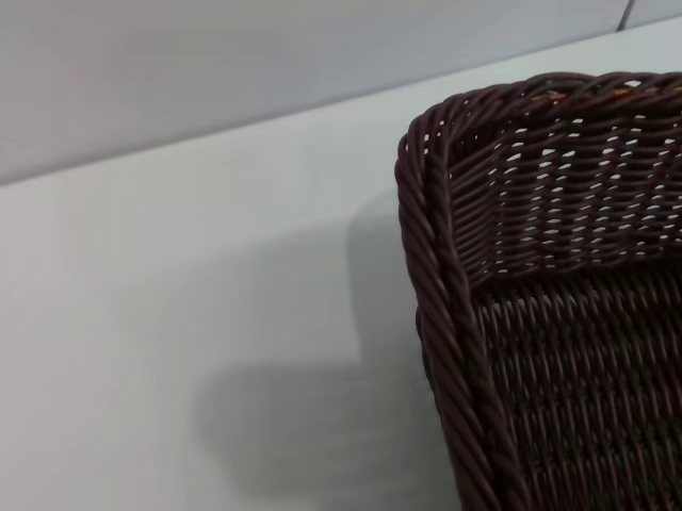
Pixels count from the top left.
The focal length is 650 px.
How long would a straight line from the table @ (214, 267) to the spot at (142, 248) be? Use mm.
47 millimetres.
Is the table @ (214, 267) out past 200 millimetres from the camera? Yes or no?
Yes.
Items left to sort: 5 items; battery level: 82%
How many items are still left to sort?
5 items
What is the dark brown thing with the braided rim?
A woven basket
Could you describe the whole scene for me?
A dark brown woven basket sits on a plain white surface, partly cut off by the right side of the view. Soft shadows fall on the surface to its left, and a pale wall or panel runs along the back.
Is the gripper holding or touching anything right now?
No gripper is visible
